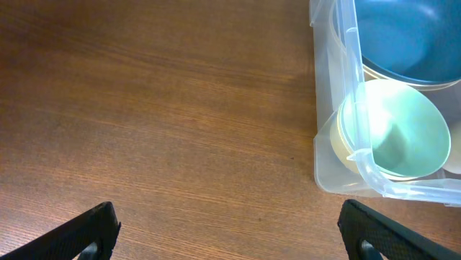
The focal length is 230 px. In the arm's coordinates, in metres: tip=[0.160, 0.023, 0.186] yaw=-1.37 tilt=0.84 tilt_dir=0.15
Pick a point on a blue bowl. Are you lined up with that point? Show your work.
Blue bowl: at (408, 28)
Going straight down, the gripper lands at: (220, 220)
Error right in the image ≈ 0.296 m
Error up in the image ≈ 0.288 m
Image right, in the arm's axes = (cos(yaw), sin(yaw)) = (cos(-1.37), sin(-1.37)) = (0.199, -0.980)
Image up, in the arm's axes = (-sin(yaw), cos(yaw)) = (0.980, 0.199)
Move = error right × image right + error up × image up = 0.296 × (0.199, -0.980) + 0.288 × (0.980, 0.199) = (0.341, -0.233) m
New position = tip + move = (0.160, 0.023) + (0.341, -0.233) = (0.501, -0.210) m
Length of the move = √(0.341² + (-0.233)²) = 0.413 m
Lined up (within 0.02 m)? 0.413 ≥ 0.02, so no
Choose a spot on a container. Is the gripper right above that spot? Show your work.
Container: at (336, 175)
Going straight down, the gripper lands at: (220, 220)
Error right in the image ≈ 0.142 m
Error up in the image ≈ 0.052 m
Image right, in the arm's axes = (cos(yaw), sin(yaw)) = (cos(-1.37), sin(-1.37)) = (0.199, -0.980)
Image up, in the arm's axes = (-sin(yaw), cos(yaw)) = (0.980, 0.199)
Move = error right × image right + error up × image up = 0.142 × (0.199, -0.980) + 0.052 × (0.980, 0.199) = (0.079, -0.129) m
New position = tip + move = (0.160, 0.023) + (0.079, -0.129) = (0.239, -0.106) m
Length of the move = √(0.079² + (-0.129)²) = 0.151 m
Lined up (within 0.02 m)? 0.151 ≥ 0.02, so no
